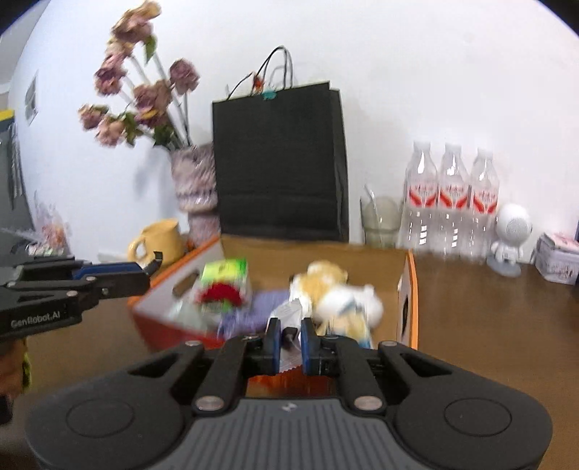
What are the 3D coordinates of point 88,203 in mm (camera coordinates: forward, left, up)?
(1011, 970, 275)

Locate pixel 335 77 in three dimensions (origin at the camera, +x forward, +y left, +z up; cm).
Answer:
(44.9, -9.2, 37.1)

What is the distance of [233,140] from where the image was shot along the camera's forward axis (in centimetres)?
48.0

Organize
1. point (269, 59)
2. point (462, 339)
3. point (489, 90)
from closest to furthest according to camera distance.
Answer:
point (462, 339) → point (489, 90) → point (269, 59)

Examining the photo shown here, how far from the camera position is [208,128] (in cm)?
61.2

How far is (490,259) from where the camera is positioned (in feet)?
1.458

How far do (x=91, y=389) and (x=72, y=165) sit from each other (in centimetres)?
148.5

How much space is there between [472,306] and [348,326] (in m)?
0.229

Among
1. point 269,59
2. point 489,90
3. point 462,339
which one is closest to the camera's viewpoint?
point 462,339

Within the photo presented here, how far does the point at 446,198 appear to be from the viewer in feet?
1.393

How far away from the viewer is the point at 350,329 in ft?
0.916

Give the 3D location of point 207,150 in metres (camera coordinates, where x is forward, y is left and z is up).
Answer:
(0.539, 0.180, 0.243)

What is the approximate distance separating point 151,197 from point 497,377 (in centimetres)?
98.3

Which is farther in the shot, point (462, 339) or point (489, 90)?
point (489, 90)

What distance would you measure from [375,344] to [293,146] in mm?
344

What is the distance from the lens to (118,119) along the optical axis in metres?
0.452

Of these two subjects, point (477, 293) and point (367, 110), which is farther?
point (367, 110)

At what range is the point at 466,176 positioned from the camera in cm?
40.1

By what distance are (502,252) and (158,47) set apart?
102.2 centimetres

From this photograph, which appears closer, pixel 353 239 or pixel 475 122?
pixel 475 122

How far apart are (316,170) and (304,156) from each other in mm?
33

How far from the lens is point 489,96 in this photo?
13.26 inches

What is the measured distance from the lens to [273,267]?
18.36 inches
